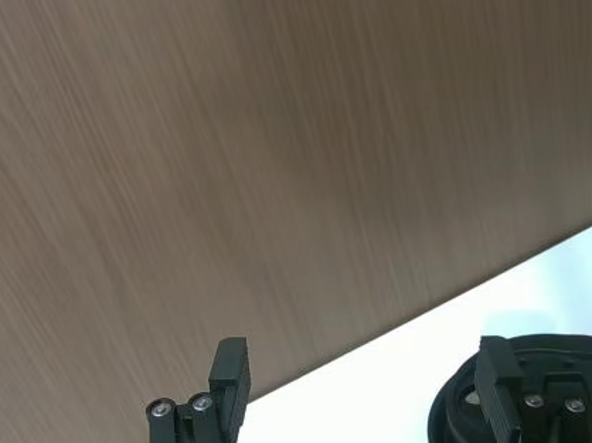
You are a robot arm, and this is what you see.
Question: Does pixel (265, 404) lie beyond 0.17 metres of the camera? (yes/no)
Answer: Yes.

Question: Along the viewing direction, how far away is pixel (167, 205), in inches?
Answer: About 14.1 inches.

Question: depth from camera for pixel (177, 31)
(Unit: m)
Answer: About 0.332 metres.

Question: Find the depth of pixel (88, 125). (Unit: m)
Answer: About 0.329 metres.

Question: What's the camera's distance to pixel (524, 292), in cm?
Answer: About 43.9 centimetres.

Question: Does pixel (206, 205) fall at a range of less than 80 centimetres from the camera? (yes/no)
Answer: Yes.

